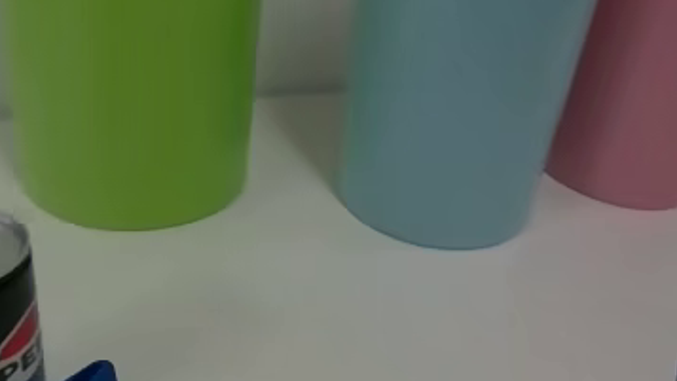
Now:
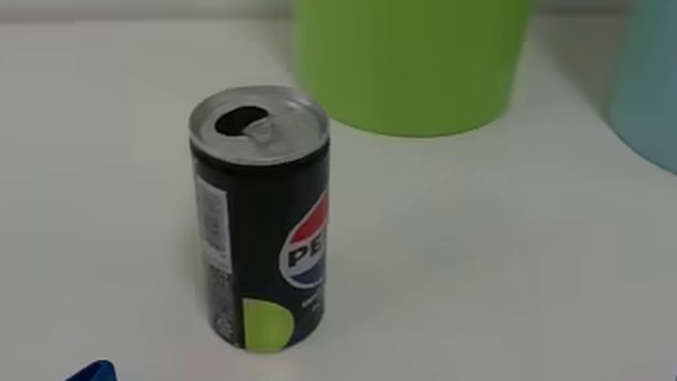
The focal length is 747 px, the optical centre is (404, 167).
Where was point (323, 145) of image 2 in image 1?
[23, 260]
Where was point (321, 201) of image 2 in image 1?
[28, 315]
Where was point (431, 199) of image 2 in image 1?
[164, 290]
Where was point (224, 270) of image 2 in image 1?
out of view
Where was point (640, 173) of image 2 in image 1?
[363, 242]
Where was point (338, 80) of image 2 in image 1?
[64, 180]
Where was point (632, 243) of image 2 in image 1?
[354, 309]
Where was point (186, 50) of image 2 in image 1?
out of view
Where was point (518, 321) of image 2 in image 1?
out of view
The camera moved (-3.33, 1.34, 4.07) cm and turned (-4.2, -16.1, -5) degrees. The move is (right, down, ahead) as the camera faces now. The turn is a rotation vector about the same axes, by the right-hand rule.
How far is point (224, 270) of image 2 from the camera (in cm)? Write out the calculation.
Match in image 1: out of view, so can't triangulate
Depth by eye ≈ 29.1 cm
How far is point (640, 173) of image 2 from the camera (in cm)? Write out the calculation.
Match in image 1: (363, 242)
Lens distortion: small
Corrected for the turn = (363, 242) rotated by (4.2, 16.1, 5) degrees = (571, 193)
Disparity in x = 571 - 640 = -69 px
Pixels from centre = 571 - 404 = 167 px
Depth = (focal length * move right - pixels from centre * move ahead) / disparity = (747 * (-3.33) - 167 * 4.07) / (-69) = (-2487.51 - 679.69) / (-69) = -3167.2 / (-69) = 45.9 cm
